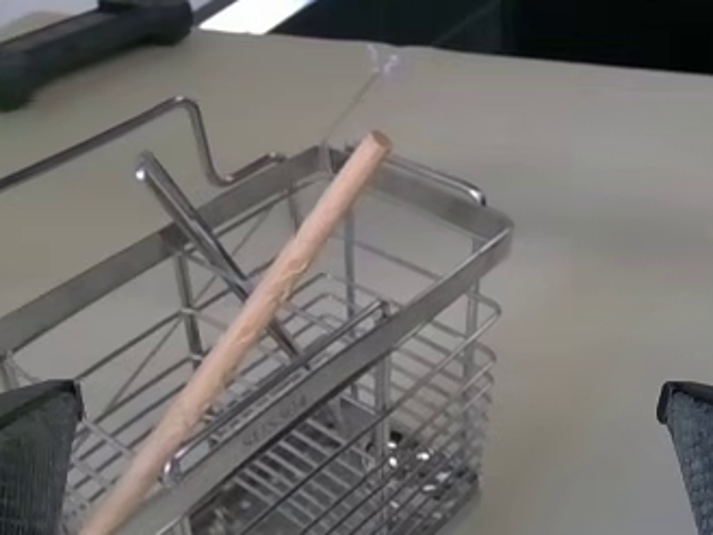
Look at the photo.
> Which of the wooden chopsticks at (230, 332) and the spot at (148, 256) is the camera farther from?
spot at (148, 256)
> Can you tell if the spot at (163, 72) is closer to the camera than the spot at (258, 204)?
nope
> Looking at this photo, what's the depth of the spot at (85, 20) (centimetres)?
77.0
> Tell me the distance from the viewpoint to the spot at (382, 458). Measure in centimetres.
28.0
